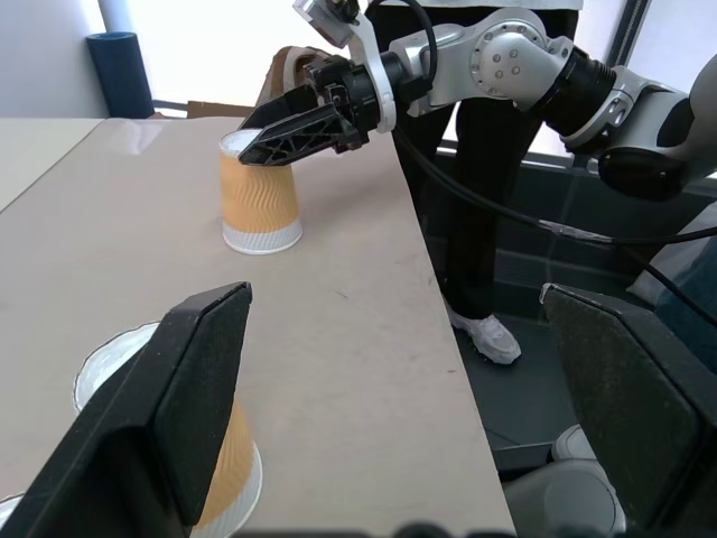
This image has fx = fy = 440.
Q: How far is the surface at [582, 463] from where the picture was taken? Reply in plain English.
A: The surface at [582, 463] lies at roughly 383 mm from the camera.
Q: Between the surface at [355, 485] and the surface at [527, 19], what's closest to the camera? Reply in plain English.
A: Of the surface at [355, 485] and the surface at [527, 19], the lower depth value goes to the surface at [355, 485].
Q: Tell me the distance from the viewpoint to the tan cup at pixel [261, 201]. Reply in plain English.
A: The distance between the lens and the tan cup at pixel [261, 201] is 344 mm.
